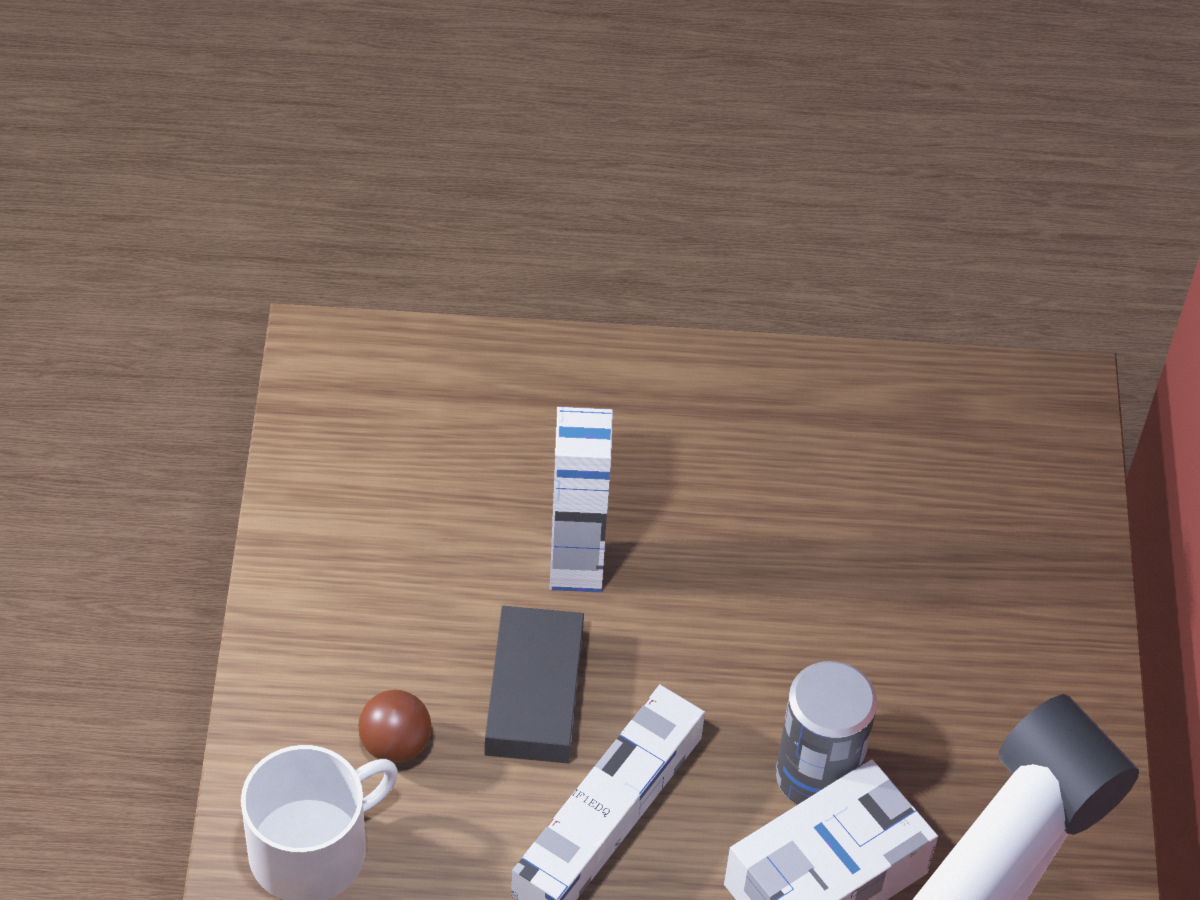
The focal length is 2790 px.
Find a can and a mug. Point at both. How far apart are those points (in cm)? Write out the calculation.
Can: pixel (824, 728), depth ≈ 206.7 cm
Mug: pixel (309, 820), depth ≈ 213.8 cm
Difference across the image ≈ 39.7 cm
Depth difference = 213.8 - 206.7 = 7.1 cm
Distance = √(difference across the image² + depth difference²) = √(39.7² + 7.1²) = 40.3 cm
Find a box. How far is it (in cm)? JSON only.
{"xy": [836, 845], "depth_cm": 207.8}
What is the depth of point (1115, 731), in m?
2.217
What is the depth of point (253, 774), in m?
2.070
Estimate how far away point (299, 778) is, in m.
2.120
